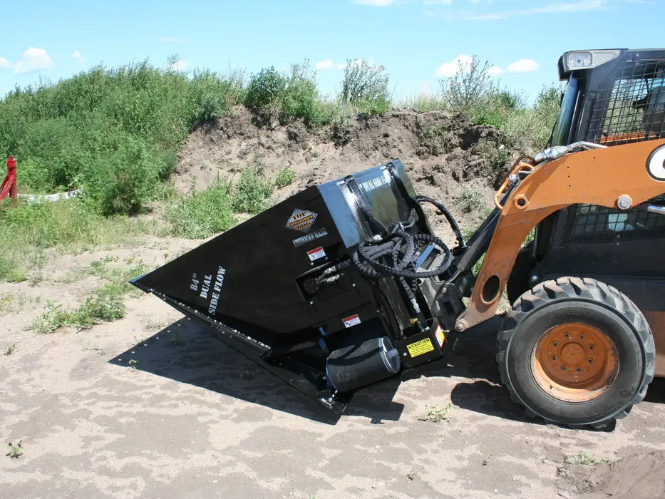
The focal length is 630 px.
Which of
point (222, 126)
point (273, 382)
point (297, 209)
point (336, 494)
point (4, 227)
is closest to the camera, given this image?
point (336, 494)

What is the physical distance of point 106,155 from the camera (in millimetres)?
13206

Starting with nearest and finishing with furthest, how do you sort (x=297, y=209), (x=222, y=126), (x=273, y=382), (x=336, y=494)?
(x=336, y=494) < (x=297, y=209) < (x=273, y=382) < (x=222, y=126)

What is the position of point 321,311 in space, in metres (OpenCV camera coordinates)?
(-0.08, 0.44, 4.52)

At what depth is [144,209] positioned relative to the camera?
1234 cm

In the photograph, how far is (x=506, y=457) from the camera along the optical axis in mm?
4038

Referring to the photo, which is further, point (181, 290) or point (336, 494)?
point (181, 290)

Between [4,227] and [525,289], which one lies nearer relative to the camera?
[525,289]

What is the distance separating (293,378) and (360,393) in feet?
1.94

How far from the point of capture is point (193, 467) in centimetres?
396

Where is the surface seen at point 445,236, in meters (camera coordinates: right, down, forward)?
(1.80, -0.21, 10.16)

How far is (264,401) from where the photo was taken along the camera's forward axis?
4876mm

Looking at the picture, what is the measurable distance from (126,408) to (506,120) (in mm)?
9214

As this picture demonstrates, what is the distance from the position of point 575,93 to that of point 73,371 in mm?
4617

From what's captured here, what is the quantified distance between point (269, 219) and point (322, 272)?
529 mm

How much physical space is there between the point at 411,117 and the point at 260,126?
363 cm

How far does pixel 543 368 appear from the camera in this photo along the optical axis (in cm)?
441

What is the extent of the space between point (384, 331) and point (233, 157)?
10181 mm

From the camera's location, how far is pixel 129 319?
21.7 ft

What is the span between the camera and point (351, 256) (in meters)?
4.31

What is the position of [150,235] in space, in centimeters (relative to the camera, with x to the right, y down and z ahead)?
(-303, -23, 1043)

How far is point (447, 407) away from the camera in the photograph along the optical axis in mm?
4681

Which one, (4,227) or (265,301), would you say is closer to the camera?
(265,301)
